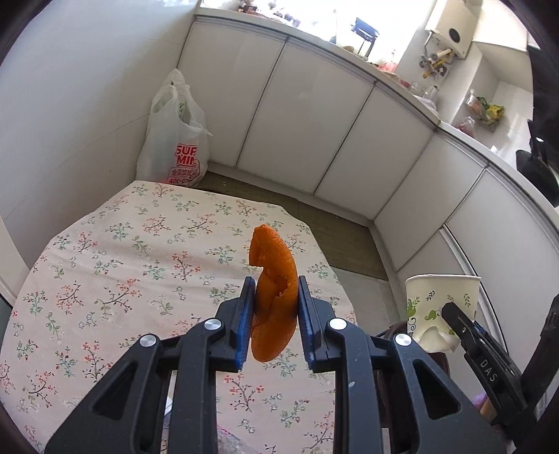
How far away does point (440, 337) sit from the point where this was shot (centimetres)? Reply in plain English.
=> Approximately 16.5 centimetres.
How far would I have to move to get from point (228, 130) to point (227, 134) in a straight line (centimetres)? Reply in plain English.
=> Estimated: 2.5 centimetres.
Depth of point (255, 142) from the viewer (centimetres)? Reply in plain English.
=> Its depth is about 88.8 centimetres.
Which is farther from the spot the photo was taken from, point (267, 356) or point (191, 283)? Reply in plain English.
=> It's point (191, 283).
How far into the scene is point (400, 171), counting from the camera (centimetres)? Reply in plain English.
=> The camera is 93.9 centimetres from point (400, 171).
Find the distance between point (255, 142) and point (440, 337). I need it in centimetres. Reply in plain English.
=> Best guess: 92.5 centimetres.
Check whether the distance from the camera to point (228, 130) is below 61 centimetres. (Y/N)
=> N.
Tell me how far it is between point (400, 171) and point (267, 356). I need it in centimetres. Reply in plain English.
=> Estimated: 111.6 centimetres.
